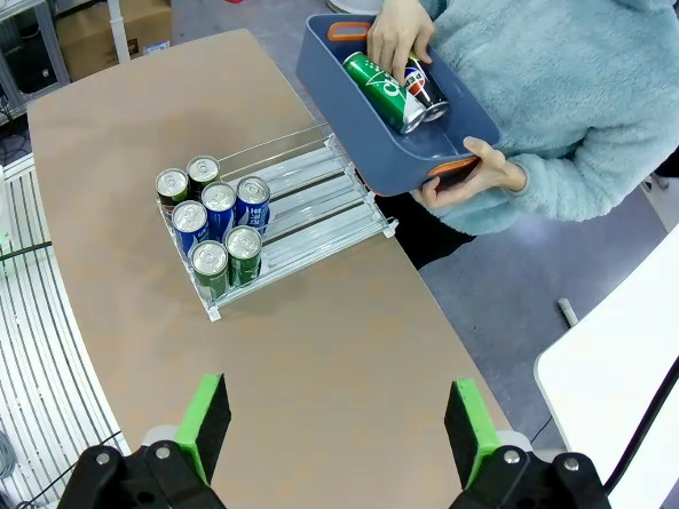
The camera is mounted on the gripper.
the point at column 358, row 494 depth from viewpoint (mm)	584
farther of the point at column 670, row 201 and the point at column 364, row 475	point at column 670, row 201
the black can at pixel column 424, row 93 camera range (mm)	555
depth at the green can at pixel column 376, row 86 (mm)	546
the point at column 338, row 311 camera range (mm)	702
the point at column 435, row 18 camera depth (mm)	644
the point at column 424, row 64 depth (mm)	592
